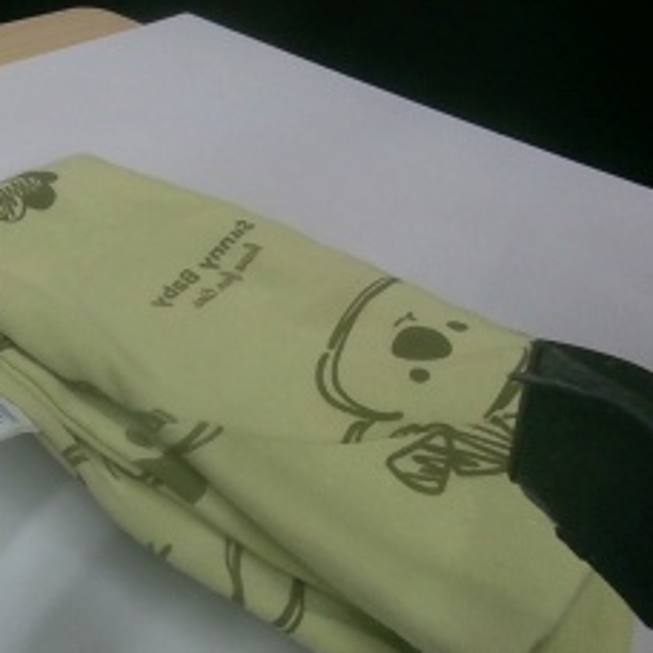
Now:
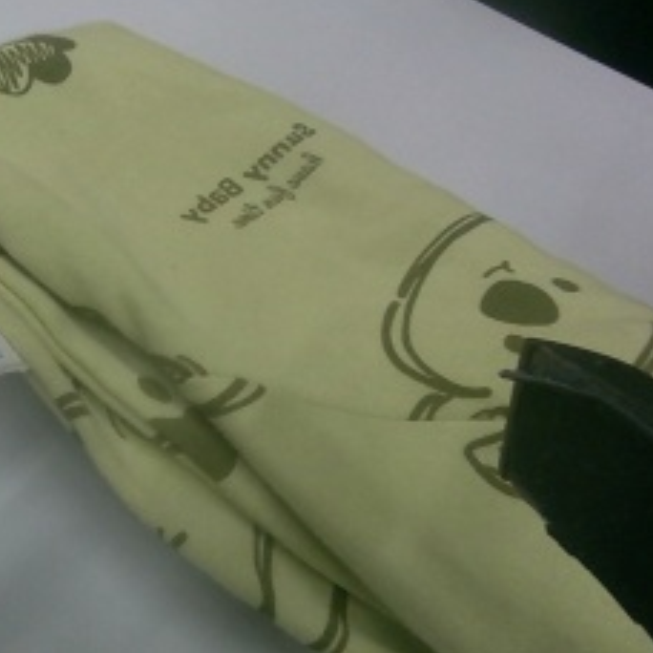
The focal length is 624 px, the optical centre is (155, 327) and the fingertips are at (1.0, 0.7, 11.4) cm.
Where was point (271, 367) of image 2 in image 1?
[227, 412]
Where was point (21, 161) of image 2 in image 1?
[22, 273]
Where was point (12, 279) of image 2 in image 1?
[22, 364]
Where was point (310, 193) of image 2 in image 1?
[254, 274]
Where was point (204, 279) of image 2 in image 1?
[172, 350]
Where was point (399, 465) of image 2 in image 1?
[336, 478]
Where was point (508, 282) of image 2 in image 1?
[412, 328]
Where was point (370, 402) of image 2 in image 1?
[310, 431]
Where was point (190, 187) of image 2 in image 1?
[157, 279]
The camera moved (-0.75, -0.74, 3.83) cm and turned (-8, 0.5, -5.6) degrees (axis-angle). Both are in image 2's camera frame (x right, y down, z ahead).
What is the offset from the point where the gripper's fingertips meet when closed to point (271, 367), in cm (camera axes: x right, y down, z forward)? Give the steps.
Same point in image 1: (227, 412)
Lens distortion: small
With the camera's turn undone = (227, 412) rotated by (8, -0.5, 5.6) degrees = (216, 331)
Shift in x = 216 - 271 = -55 px
Pixels from centre = 216 - 155 = 61 px
Depth = (focal length * move right - pixels from centre * move ahead) / shift = (624 * (-0.75) - 61 * 3.83) / (-55) = (-468 - 233.63) / (-55) = -701.63 / (-55) = 12.8 cm
Right of the camera = (x - centre x) * depth / focal length = (271 - 155) * 12.8 / 624 = 2.4 cm
Down from the camera = (y - centre y) * depth / focal length = (367 - 327) * 12.8 / 624 = 0.8 cm
Offset = (right, down, depth) - fingertips = (2.4, 0.8, 12.8) - (1.0, 0.7, 11.4) = (1.4, 0.1, 1.4) cm
Is that point where the fingertips would close? maybe
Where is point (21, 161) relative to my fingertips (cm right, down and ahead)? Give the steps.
Same point in image 1: (22, 273)
Lens distortion: small
With the camera's turn undone = (22, 273) rotated by (8, -0.5, 5.6) degrees = (23, 170)
Shift in y = 170 - 161 = 9 px, too small to triangulate
Depth: about 15.8 cm
Right of the camera = (x - centre x) * depth / focal length = (21 - 155) * 15.8 / 624 = -3.4 cm
Down from the camera = (y - centre y) * depth / focal length = (161 - 327) * 15.8 / 624 = -4.2 cm
Offset = (right, down, depth) - fingertips = (-3.4, -4.2, 15.8) - (1.0, 0.7, 11.4) = (-4.4, -4.9, 4.4) cm
Is that point where the fingertips would close? no
